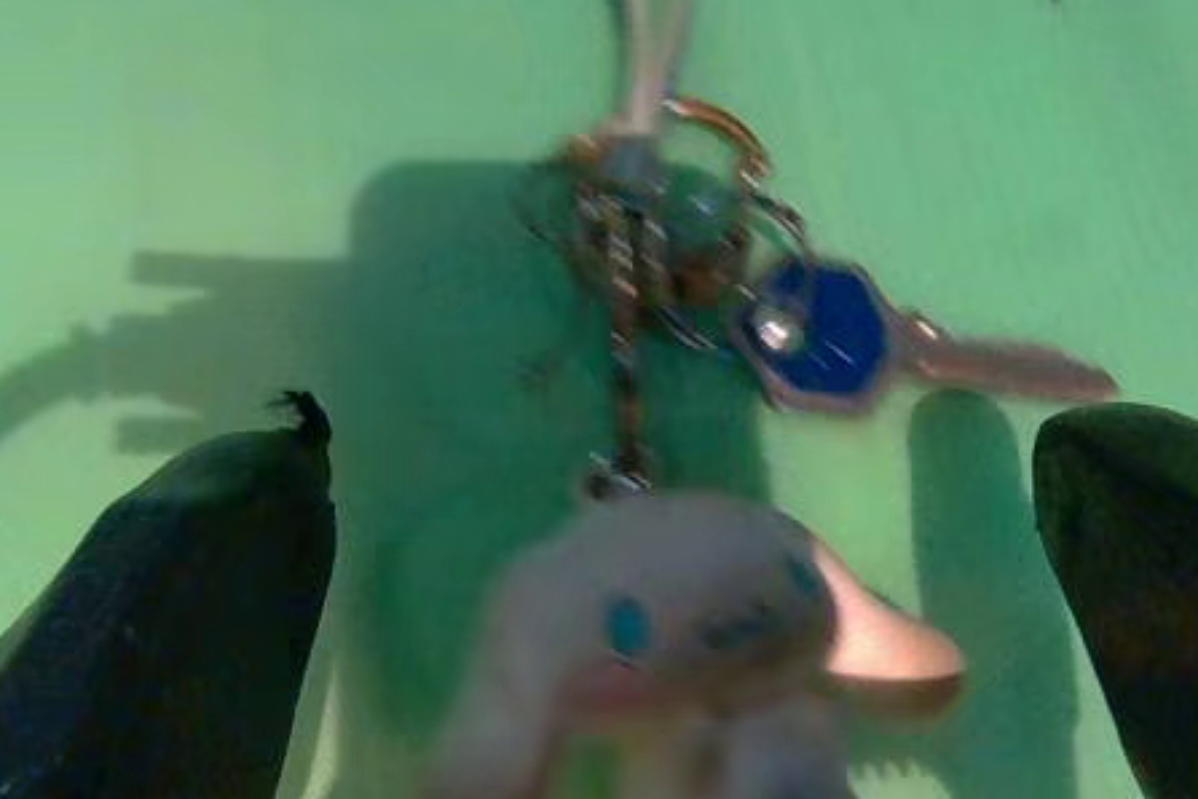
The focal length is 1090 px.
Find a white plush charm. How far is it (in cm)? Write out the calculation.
Pixel: (682, 628)
Edge pixels: (481, 631), (844, 768)
Size in pixels = √((844 − 481)² + (768 − 631)²) = 388 px
True size ≈ 3.6 cm
Depth = focal length × true size / size in pixels = 1090 × 3.6 / 388 = 10.1 cm
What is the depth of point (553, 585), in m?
0.100
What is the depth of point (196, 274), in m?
0.124
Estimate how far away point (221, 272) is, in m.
0.125
